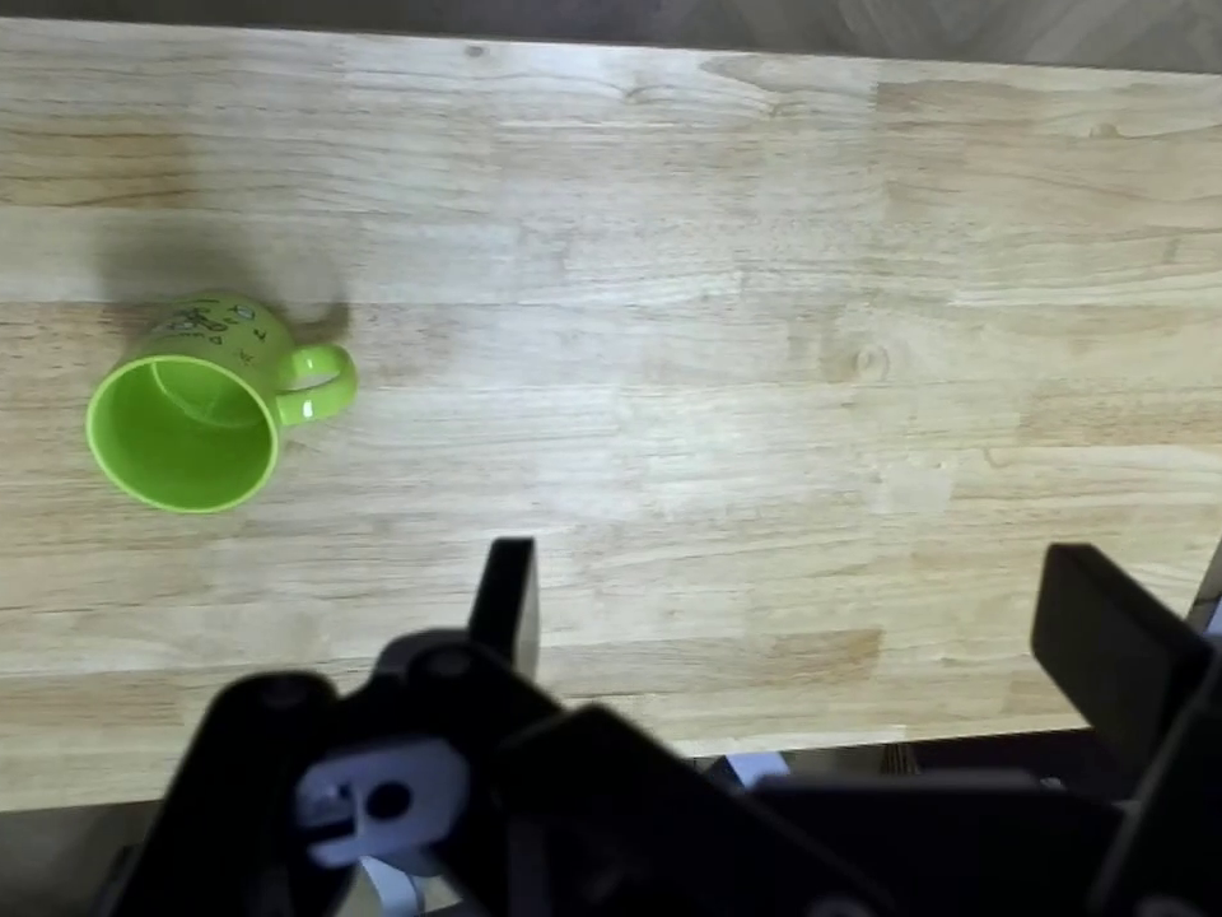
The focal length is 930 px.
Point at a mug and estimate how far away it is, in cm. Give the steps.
Location: (180, 443)
Edges: (130, 495), (286, 326)
Span in the image = √((286 - 130)² + (495 - 326)²) = 230 px
True span ≈ 11.8 cm
Distance = focal length · true span / span in the image = 930 · 11.8 / 230 = 47.7 cm
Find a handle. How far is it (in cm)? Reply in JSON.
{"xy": [321, 361], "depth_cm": 50.7}
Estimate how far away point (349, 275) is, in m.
0.518
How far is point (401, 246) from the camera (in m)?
0.514
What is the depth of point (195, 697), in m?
0.644
